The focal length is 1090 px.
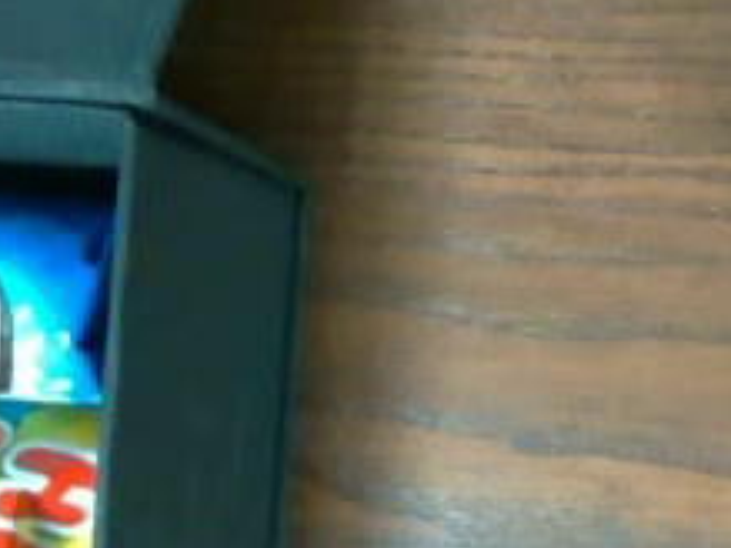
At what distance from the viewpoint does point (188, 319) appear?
20.2cm

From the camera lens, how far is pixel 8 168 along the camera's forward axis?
0.24 meters

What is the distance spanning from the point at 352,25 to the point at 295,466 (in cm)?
10.2

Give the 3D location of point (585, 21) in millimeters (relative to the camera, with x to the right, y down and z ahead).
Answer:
(50, -56, 242)

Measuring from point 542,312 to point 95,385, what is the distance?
0.09 meters

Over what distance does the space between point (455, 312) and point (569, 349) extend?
0.03m

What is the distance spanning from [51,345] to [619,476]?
0.394ft

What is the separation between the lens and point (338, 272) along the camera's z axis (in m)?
0.25

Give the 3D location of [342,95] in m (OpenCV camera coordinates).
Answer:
(-0.004, -0.041, 0.255)

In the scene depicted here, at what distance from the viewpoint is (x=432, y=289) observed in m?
0.25

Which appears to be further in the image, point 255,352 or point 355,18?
point 355,18

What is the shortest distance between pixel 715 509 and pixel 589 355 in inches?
1.73

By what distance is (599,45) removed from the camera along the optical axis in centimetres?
24.1

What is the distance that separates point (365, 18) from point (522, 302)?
0.07 metres

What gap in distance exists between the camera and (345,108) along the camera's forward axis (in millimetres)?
255

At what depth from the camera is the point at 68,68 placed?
0.18 m

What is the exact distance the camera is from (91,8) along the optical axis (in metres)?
0.19

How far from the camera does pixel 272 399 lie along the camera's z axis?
0.24 meters

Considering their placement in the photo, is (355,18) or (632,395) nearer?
(632,395)

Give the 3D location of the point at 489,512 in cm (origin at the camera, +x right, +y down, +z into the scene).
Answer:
(2.8, 5.4, 24.0)
